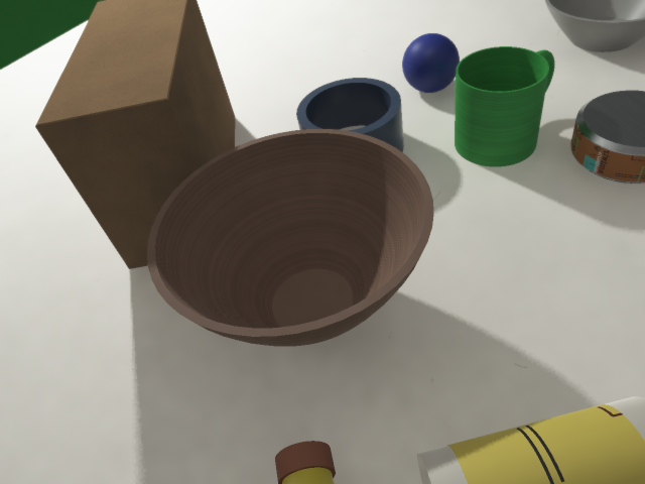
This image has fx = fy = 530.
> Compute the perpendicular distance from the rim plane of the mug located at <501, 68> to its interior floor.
roughly 70 mm
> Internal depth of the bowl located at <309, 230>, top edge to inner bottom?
roughly 87 mm
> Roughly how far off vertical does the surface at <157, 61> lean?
roughly 90°
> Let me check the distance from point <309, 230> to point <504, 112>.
roughly 178 mm
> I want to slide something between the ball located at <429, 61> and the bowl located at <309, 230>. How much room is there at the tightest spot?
roughly 183 mm
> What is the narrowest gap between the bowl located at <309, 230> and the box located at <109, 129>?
roughly 4 mm
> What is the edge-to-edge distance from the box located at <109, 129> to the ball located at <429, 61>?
roughly 182 mm
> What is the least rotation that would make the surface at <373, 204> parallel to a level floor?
roughly 59°
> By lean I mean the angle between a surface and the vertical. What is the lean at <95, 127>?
roughly 0°
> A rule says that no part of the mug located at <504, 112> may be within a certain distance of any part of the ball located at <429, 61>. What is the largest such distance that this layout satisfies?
roughly 48 mm
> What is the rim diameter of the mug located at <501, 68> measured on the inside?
roughly 68 mm
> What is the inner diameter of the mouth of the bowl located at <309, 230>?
roughly 165 mm
